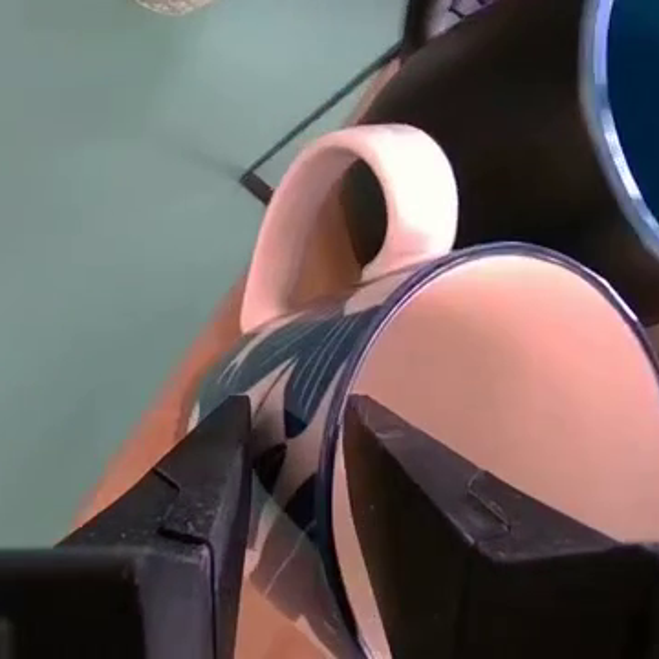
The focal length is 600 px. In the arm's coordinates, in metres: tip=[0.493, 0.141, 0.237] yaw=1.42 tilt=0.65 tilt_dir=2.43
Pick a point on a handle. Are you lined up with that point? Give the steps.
Handle: at (341, 209)
Going straight down, the gripper lands at: (113, 434)
Gap right in the image ≈ 0.017 m
Gap up in the image ≈ 0.051 m
Image right, in the arm's axes = (cos(yaw), sin(yaw)) = (cos(1.42), sin(1.42)) = (0.150, 0.989)
Image up, in the arm's axes = (-sin(yaw), cos(yaw)) = (-0.989, 0.150)
Move = gap right · image right + gap up · image up = 0.017 · (0.150, 0.989) + 0.051 · (-0.989, 0.150) = (-0.048, 0.024) m
New position = tip + move = (0.493, 0.141) + (-0.048, 0.024) = (0.445, 0.165) m
Length of the move = √((-0.048)² + 0.024²) = 0.054 m
Lined up (within 0.02 m)? 0.054 ≥ 0.02, so no
